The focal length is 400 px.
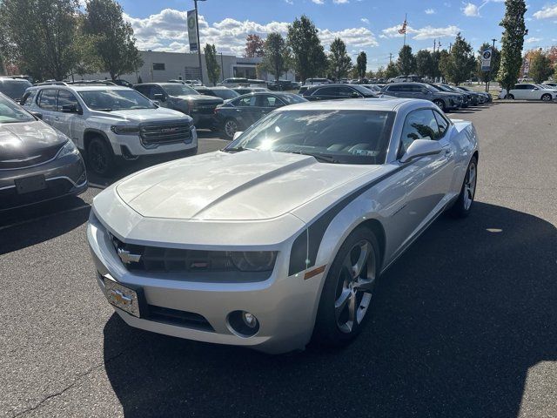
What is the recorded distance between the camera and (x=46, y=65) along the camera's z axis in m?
23.2

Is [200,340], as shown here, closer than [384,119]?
Yes

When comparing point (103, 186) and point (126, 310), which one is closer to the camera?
point (126, 310)

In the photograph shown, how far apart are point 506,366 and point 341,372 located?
99 cm

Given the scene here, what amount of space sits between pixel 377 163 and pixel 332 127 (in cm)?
70

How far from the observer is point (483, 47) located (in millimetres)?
58375

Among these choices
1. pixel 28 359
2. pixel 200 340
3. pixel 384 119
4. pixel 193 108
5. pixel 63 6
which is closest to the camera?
pixel 200 340

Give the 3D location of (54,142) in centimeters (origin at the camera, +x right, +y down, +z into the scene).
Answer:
(-289, -86, 522)

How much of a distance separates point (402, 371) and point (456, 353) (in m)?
0.41

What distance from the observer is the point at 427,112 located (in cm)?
432

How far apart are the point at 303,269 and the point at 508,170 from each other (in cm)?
729

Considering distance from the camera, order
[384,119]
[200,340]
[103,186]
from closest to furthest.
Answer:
[200,340] → [384,119] → [103,186]

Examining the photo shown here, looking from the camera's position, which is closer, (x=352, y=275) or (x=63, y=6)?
(x=352, y=275)

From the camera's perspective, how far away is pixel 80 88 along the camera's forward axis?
829cm

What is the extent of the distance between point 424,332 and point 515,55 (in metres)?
40.3

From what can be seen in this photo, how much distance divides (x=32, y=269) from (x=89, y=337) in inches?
59.4

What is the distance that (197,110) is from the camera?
13906 mm

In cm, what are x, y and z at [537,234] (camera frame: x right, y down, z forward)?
(286, 28, 446)

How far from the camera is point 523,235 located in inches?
175

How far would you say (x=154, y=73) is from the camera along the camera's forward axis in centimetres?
6500

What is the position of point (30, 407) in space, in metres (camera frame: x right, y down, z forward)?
(-1.32, 1.06, 2.16)

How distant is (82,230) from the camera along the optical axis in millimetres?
4824

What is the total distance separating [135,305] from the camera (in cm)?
220
